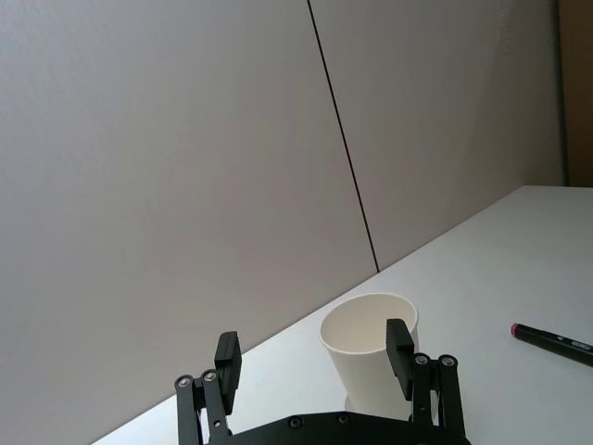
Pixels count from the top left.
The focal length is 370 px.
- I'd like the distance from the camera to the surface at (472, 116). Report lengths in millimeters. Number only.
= 681
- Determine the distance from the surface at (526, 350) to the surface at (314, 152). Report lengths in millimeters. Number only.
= 356
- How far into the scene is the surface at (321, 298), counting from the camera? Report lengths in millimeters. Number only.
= 574
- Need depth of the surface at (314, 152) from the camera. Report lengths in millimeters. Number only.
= 536
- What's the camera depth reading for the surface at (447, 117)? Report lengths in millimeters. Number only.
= 652
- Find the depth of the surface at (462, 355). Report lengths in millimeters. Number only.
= 403
